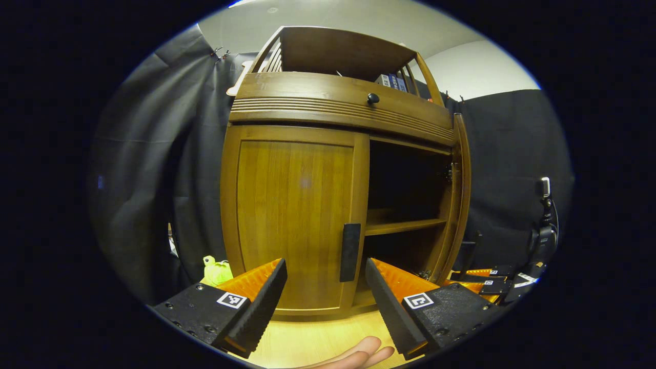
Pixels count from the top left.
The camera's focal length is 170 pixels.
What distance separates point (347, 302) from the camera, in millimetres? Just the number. 294
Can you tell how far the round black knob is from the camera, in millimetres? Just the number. 280
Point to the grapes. Grapes not visible
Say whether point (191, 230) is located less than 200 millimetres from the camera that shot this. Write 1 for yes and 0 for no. 0
